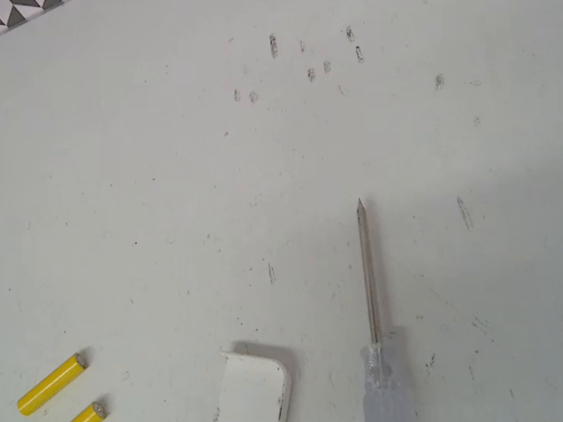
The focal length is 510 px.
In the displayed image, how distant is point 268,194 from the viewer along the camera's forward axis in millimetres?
285

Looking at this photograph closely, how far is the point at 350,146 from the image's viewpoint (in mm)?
281

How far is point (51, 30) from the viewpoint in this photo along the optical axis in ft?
1.465

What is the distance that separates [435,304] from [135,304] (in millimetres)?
159

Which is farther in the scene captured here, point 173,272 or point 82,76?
point 82,76

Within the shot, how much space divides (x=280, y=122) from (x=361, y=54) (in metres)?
0.061

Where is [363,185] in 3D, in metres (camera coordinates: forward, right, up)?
(0.268, 0.041, 0.013)

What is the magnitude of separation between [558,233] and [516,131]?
0.052 metres

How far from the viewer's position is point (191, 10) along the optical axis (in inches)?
15.15

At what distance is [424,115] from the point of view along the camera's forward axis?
27.4 cm

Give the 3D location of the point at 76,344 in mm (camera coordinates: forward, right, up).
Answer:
(283, -121, -74)

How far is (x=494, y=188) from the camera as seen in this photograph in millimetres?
244

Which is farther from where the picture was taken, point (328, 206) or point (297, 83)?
point (297, 83)

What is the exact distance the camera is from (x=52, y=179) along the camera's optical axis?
35.8 cm

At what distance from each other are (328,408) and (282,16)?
0.790 ft

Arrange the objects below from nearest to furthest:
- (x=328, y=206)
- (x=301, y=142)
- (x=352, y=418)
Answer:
(x=352, y=418)
(x=328, y=206)
(x=301, y=142)

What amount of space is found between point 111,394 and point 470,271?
0.615ft

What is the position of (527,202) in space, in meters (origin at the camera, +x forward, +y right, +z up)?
(0.237, 0.106, 0.004)

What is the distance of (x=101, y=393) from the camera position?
0.866 feet

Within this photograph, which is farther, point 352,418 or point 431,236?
point 431,236

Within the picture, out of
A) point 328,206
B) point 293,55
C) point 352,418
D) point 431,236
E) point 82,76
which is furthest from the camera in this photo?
point 82,76

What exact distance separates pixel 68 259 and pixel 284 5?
221 mm

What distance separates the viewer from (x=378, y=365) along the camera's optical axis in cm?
21.7
